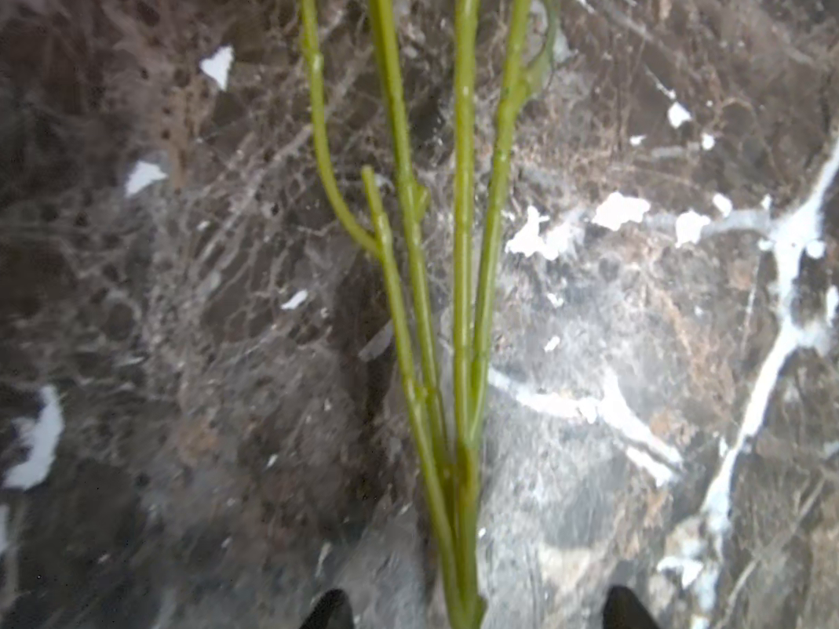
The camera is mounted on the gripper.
From the camera's perspective on the wrist, up or down to point at the green stems seen at <464, 350>? Answer in JSON.
Answer: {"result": "up"}
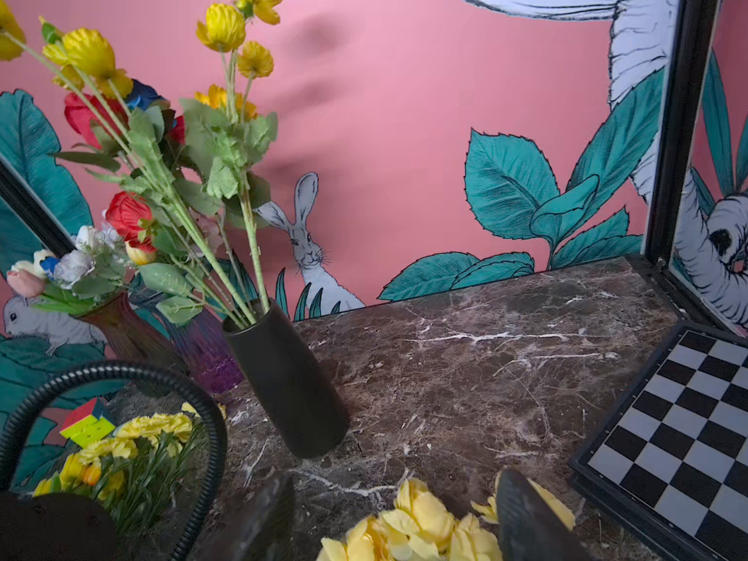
From the camera's perspective on the wrist, up or down to point at the pale blooms seen at <415, 533>? Answer in JSON.
Answer: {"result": "down"}
